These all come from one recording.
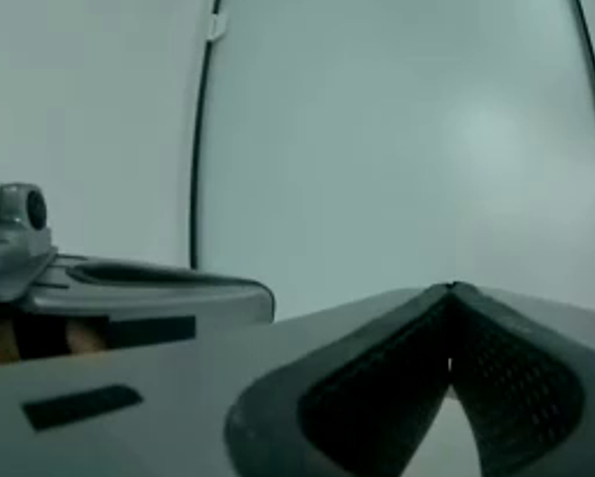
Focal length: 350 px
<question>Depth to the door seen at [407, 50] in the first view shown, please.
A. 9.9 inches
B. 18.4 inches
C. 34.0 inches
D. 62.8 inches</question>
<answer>B</answer>
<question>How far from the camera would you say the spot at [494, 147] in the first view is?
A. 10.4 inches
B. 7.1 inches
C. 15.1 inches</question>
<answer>C</answer>
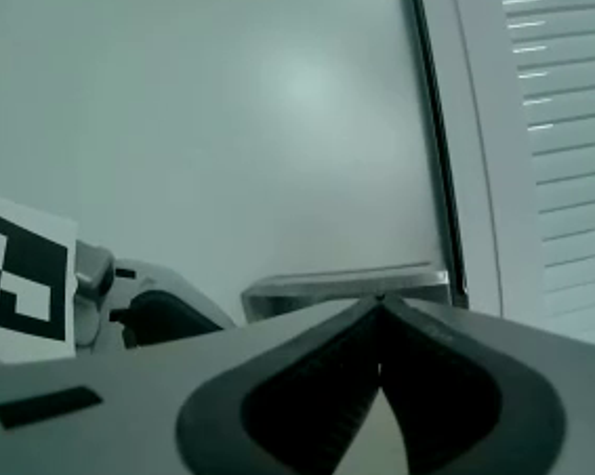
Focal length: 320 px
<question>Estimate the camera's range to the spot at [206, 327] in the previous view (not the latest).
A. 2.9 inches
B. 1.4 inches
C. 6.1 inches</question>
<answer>C</answer>
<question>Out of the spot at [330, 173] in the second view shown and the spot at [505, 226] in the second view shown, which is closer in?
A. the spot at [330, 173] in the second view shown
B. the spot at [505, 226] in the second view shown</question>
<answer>B</answer>
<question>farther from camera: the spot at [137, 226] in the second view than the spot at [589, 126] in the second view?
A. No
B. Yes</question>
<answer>B</answer>
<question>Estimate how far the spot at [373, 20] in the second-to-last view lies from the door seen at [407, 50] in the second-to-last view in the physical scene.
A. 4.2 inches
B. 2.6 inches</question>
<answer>A</answer>
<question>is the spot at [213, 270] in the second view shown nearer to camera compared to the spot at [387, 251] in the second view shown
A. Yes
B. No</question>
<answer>B</answer>
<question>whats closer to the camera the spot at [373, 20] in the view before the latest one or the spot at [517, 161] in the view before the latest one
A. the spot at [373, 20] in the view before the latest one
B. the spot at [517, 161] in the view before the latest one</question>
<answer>B</answer>
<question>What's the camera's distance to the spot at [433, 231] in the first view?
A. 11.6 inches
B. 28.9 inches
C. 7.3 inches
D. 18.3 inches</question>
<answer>D</answer>
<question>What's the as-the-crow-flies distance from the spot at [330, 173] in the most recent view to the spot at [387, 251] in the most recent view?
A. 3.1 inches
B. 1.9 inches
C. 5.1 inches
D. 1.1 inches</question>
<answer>A</answer>
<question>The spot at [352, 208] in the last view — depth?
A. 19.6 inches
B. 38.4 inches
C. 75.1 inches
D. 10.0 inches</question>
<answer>D</answer>
